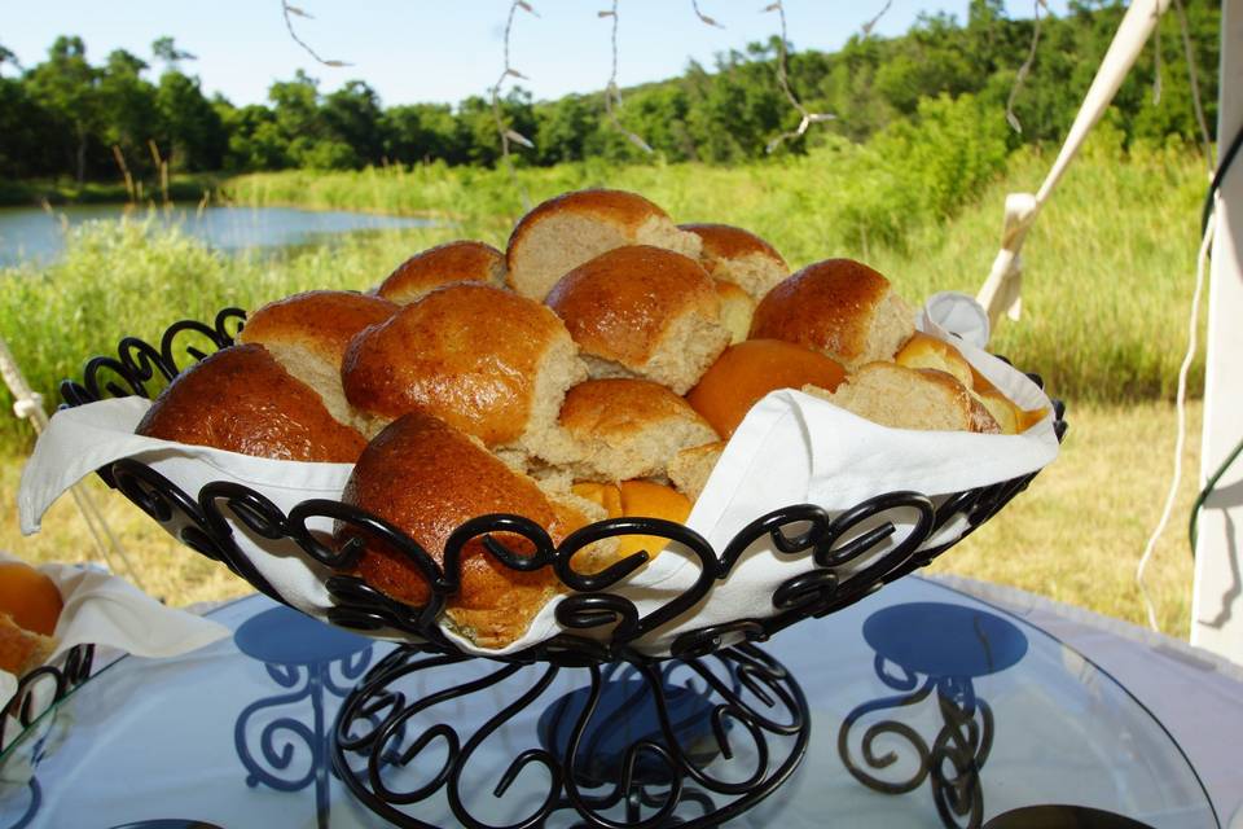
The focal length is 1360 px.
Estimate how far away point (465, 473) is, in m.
0.450
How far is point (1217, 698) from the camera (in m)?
0.701
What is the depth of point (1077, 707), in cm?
63.9
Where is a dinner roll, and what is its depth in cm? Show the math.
Pixel: (469, 365)
Edges: (347, 352), (585, 378)
Apparent size = sqrt((585 - 347)**2 + (378 - 352)**2) = 239 px
Actual size ~ 8.8 cm
Depth = focal length * actual size / apparent size = 1360 * 8.8 / 239 = 50.1 cm
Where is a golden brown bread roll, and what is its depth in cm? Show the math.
Pixel: (435, 507)
Edges: (376, 437), (534, 615)
Apparent size = sqrt((534 - 376)**2 + (615 - 437)**2) = 238 px
Actual size ~ 7.9 cm
Depth = focal length * actual size / apparent size = 1360 * 7.9 / 238 = 45.1 cm
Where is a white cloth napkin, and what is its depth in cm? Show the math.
Pixel: (733, 494)
Edges: (18, 501), (1052, 455)
Apparent size = sqrt((1052 - 18)**2 + (501 - 455)**2) = 1035 px
Actual size ~ 35.3 cm
Depth = focal length * actual size / apparent size = 1360 * 35.3 / 1035 = 46.4 cm
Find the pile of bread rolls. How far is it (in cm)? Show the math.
Pixel: (558, 384)
Edges: (137, 429), (947, 345)
Apparent size = sqrt((947 - 137)**2 + (429 - 345)**2) = 814 px
Actual size ~ 30.8 cm
Depth = focal length * actual size / apparent size = 1360 * 30.8 / 814 = 51.5 cm
